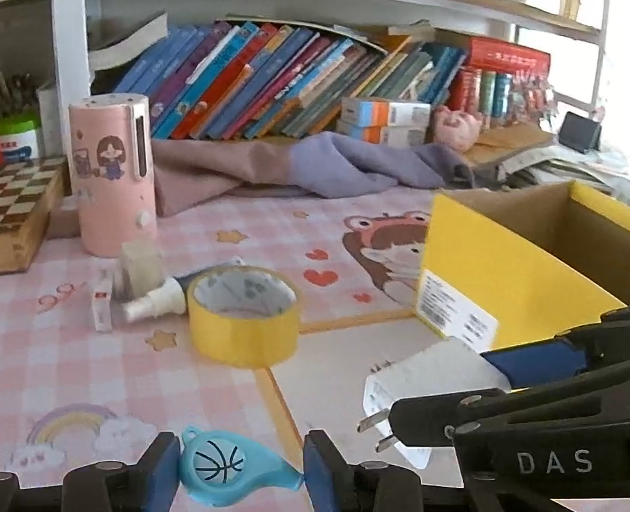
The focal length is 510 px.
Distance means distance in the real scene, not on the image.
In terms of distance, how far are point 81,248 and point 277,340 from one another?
0.284 m

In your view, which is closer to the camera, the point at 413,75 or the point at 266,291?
the point at 266,291

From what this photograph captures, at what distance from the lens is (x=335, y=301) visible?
474 mm

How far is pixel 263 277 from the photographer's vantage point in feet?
1.383

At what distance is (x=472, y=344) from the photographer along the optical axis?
0.405m

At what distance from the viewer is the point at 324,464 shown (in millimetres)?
107

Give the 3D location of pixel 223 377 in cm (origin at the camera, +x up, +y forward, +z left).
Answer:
(-9.0, 36.6, 6.7)

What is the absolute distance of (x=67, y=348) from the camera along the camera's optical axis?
37.4cm

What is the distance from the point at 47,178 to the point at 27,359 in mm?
328

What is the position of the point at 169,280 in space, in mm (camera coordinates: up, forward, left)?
(-20, 422, 124)

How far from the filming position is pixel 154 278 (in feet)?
1.384

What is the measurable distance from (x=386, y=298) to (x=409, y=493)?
40.7 centimetres

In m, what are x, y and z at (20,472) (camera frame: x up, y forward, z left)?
(-0.133, 0.260, 0.183)

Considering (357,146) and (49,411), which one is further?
(357,146)

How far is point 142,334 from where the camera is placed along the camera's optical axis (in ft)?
1.318

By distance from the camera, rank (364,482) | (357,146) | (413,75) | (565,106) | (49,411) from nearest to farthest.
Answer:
(364,482) → (49,411) → (357,146) → (413,75) → (565,106)

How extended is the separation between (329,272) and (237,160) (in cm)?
23.8

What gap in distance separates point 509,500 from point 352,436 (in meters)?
0.257

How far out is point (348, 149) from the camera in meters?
0.756

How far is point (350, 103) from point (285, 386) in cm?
55.3

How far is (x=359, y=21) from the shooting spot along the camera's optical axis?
3.118 ft

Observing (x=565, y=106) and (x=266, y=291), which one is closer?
(x=266, y=291)

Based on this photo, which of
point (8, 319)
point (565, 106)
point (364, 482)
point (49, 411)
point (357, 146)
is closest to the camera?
point (364, 482)
